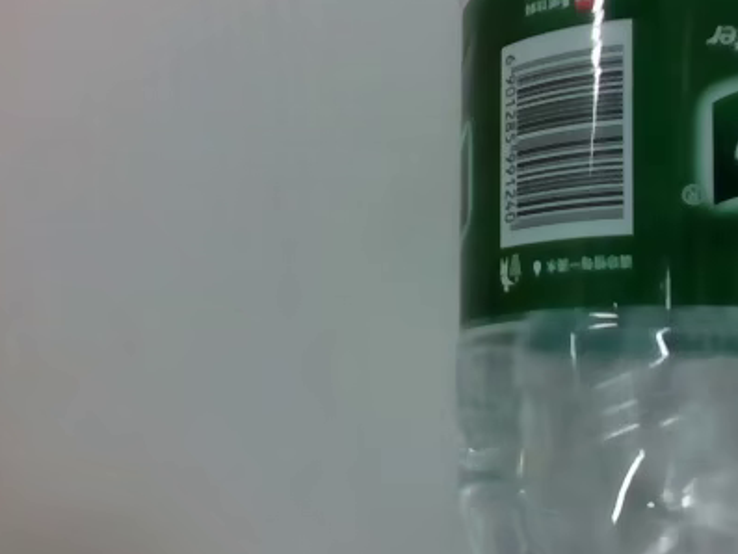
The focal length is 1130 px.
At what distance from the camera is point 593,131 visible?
172 millimetres

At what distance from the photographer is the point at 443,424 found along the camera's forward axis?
0.235 m

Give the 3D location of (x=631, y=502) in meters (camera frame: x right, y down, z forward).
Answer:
(0.040, 0.035, 0.173)

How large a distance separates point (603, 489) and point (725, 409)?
0.022 meters

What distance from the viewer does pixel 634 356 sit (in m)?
0.171

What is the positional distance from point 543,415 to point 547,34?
6.0cm

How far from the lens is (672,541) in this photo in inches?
6.77

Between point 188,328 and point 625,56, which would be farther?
point 188,328

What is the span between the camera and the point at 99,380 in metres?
0.255

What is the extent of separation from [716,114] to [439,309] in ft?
0.270

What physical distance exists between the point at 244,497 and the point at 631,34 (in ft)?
0.430

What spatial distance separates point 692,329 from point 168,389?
12.4 centimetres

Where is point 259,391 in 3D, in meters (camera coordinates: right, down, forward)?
(-0.024, 0.025, 0.245)

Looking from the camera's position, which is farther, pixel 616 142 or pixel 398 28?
pixel 398 28

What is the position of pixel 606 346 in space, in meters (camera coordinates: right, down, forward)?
(0.036, 0.011, 0.172)

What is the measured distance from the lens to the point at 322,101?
24.1cm

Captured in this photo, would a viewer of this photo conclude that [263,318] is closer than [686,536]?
No

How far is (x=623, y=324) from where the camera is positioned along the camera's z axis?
171mm

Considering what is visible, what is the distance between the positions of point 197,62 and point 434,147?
56mm

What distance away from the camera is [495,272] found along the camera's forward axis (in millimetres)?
183

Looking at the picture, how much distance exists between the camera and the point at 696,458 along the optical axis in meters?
0.172
